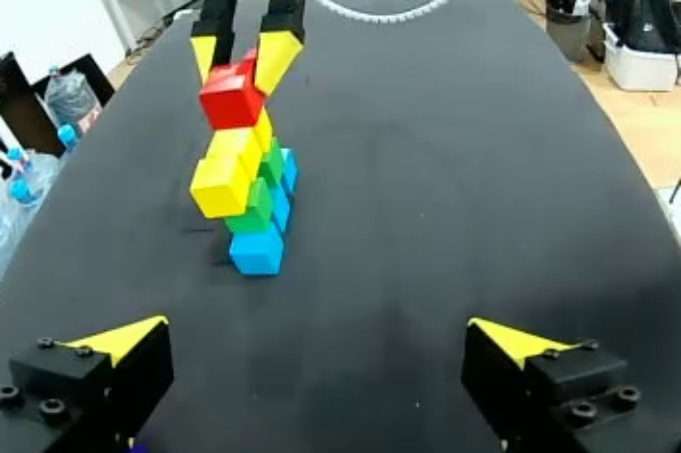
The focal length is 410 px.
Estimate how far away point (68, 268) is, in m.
0.356
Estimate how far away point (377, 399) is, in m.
0.223
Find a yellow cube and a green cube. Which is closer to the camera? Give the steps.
Yellow cube: pixel (222, 186), depth ≈ 26.2 cm
Green cube: pixel (255, 220), depth ≈ 29.2 cm
Compare the depths: 26.2 < 29.2
Answer: yellow cube
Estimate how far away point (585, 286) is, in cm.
23.8
